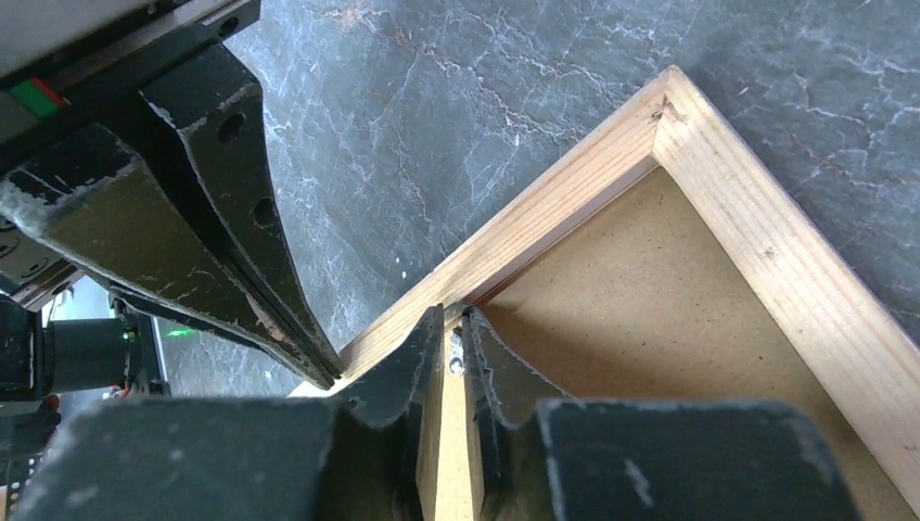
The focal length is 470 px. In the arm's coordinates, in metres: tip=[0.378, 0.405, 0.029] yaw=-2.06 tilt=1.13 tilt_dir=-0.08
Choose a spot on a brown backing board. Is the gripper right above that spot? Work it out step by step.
Brown backing board: pixel (634, 315)
Going straight down, the gripper lands at: (452, 314)
Error right in the picture ~ 0.054 m
Error up in the picture ~ 0.000 m
Picture right, in the arm's axes = (cos(yaw), sin(yaw)) = (cos(-2.06), sin(-2.06)) = (-0.470, -0.883)
Picture up, in the arm's axes = (-sin(yaw), cos(yaw)) = (0.883, -0.470)
Move = error right * picture right + error up * picture up = 0.054 * (-0.470, -0.883) + 0.000 * (0.883, -0.470) = (-0.025, -0.048) m
Target = tip + move = (0.378, 0.405) + (-0.025, -0.048) = (0.353, 0.357) m
Distance to move = sqrt((-0.025)**2 + (-0.048)**2) = 0.054 m
Lined up (within 0.02 m)? 0.054 >= 0.02, so no
